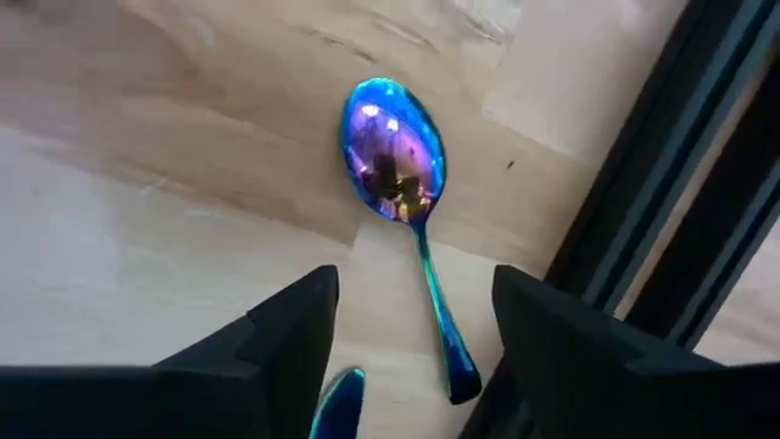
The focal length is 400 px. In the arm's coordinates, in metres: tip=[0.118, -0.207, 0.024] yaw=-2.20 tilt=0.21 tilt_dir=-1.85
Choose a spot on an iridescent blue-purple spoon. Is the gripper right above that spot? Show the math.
Iridescent blue-purple spoon: at (394, 154)
Where the gripper would land: (404, 251)
Error right in the image ≈ -0.005 m
Error up in the image ≈ 0.034 m
Image right, in the arm's axes = (cos(yaw), sin(yaw)) = (cos(-2.20), sin(-2.20)) = (-0.589, -0.808)
Image up, in the arm's axes = (-sin(yaw), cos(yaw)) = (0.808, -0.589)
Move = error right * image right + error up * image up = -0.005 * (-0.589, -0.808) + 0.034 * (0.808, -0.589) = (0.030, -0.016) m
Target = tip + move = (0.118, -0.207) + (0.030, -0.016) = (0.148, -0.223) m
Distance to move = sqrt(0.030^2 + (-0.016)^2) = 0.034 m
Lined up (within 0.02 m)? 0.034 >= 0.02, so no
